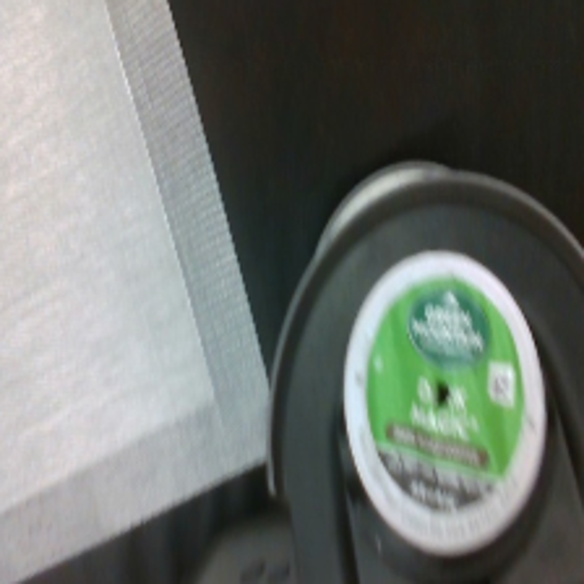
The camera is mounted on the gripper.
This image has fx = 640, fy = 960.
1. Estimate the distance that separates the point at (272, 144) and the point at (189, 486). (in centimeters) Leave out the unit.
18.4
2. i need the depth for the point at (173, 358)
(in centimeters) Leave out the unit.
47.8
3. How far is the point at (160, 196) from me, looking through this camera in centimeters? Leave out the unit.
46.3
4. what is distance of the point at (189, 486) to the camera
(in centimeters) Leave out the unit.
48.9
